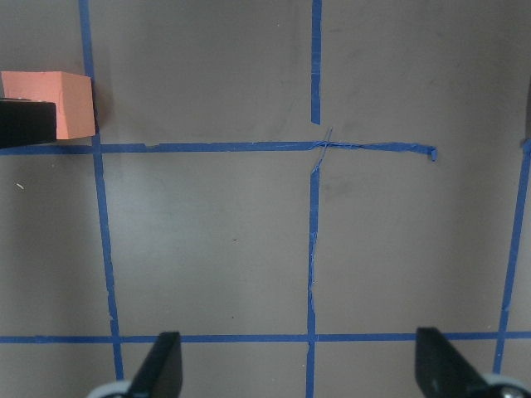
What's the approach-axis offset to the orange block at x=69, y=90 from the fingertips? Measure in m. 0.226m
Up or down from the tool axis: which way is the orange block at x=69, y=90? up
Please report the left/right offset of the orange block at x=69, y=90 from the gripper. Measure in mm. 206mm to the left
